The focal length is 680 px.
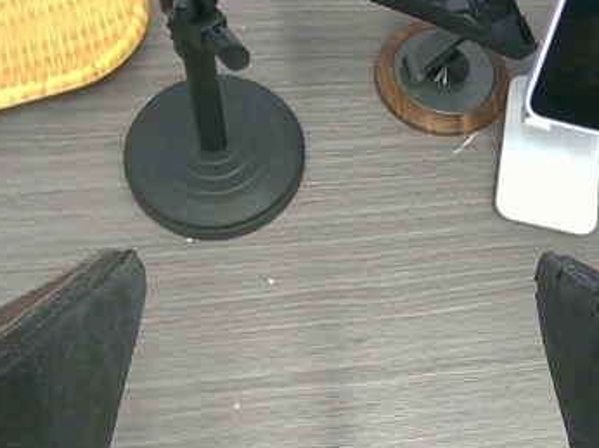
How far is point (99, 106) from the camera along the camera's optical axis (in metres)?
0.447

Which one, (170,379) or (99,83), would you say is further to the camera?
(99,83)

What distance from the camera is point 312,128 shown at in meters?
0.445

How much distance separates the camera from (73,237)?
414 mm

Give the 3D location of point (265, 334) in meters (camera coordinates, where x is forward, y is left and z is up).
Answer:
(0.395, 0.019, -0.063)

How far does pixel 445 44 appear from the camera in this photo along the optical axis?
415 millimetres

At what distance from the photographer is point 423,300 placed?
404 millimetres

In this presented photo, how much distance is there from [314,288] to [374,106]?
13.2cm

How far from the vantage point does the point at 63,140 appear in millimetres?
438

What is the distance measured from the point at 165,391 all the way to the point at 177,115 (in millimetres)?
165

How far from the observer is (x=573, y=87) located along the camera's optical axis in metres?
0.369

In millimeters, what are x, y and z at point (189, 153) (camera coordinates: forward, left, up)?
(417, 66, 43)

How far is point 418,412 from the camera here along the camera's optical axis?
380mm

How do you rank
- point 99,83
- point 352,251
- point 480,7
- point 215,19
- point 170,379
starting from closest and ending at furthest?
point 215,19, point 480,7, point 170,379, point 352,251, point 99,83

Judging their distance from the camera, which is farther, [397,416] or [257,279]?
[257,279]

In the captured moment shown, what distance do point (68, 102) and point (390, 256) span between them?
23.0 cm

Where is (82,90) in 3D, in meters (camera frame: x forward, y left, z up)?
(0.451, 0.141, 0.087)

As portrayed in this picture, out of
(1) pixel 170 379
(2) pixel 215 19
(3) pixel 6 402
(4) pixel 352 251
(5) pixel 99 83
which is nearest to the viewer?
(3) pixel 6 402

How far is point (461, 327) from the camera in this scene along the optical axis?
1.305 feet

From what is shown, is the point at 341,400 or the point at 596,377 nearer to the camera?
the point at 596,377

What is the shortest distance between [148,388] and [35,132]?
0.179m

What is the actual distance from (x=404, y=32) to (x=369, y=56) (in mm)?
30

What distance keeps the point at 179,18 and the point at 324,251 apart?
0.588 ft
